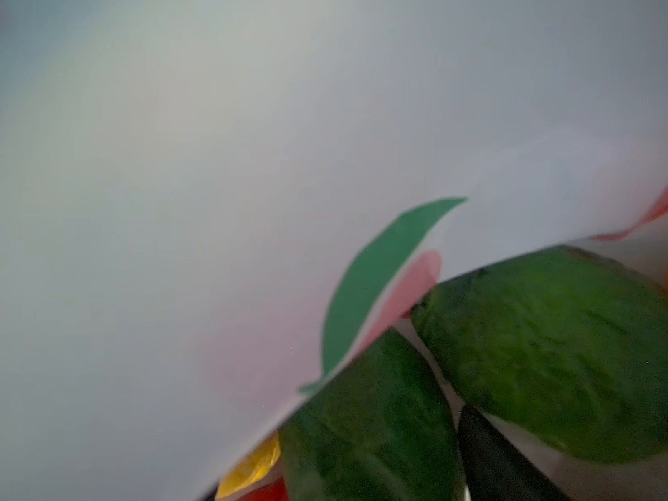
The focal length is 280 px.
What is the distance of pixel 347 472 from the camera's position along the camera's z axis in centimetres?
7.3

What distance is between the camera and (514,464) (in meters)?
0.066

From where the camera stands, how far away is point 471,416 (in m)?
0.085

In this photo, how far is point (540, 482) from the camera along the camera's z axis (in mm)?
62

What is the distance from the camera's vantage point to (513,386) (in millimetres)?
82

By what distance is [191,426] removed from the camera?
12.8cm

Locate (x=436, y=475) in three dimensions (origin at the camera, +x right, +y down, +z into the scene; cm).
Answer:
(2.8, 5.8, 7.5)

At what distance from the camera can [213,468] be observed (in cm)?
8.2

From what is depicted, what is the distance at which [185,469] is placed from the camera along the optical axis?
6.8 cm

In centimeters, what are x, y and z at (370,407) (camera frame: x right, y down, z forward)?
(1.1, 4.4, 8.2)

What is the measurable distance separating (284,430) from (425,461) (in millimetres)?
46

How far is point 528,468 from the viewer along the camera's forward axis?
6.6cm

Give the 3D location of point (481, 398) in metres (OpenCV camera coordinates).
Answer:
(0.047, 0.044, 0.088)
